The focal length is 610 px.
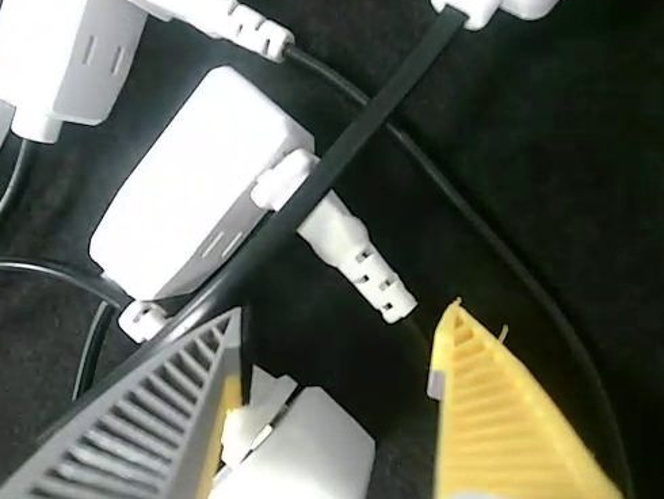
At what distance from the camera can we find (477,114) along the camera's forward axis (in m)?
0.132

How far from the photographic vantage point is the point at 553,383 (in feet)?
0.425

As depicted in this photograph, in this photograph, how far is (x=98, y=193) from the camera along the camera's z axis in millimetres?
156

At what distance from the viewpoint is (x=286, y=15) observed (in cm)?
14.2

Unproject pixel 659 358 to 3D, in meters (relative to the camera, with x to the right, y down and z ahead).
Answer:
(0.062, 0.021, 0.125)

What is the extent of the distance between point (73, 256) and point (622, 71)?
0.440 ft

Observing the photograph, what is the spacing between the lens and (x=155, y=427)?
91 mm

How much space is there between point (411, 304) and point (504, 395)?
0.102ft

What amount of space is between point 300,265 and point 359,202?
20mm

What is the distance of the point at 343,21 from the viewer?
13.9 centimetres

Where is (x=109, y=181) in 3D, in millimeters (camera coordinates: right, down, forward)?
(-58, -18, 155)

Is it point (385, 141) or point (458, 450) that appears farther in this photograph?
point (385, 141)

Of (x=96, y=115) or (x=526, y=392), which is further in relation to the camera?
(x=96, y=115)

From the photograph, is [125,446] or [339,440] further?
[339,440]

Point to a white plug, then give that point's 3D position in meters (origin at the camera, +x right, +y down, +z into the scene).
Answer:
(289, 464), at (-0.008, 0.041, 0.120)

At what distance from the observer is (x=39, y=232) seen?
0.527 feet

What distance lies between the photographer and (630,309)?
0.126 metres

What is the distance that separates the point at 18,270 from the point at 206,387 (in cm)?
8.3
